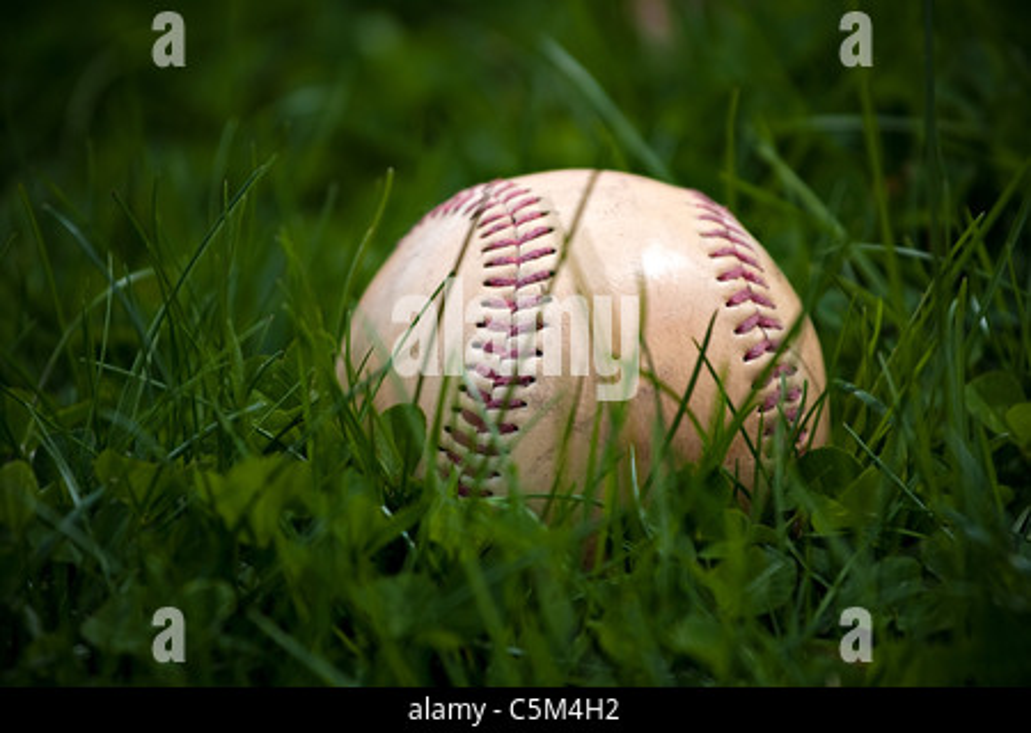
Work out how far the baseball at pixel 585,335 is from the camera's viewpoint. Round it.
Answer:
25 centimeters
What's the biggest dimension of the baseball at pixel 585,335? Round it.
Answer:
7 centimeters
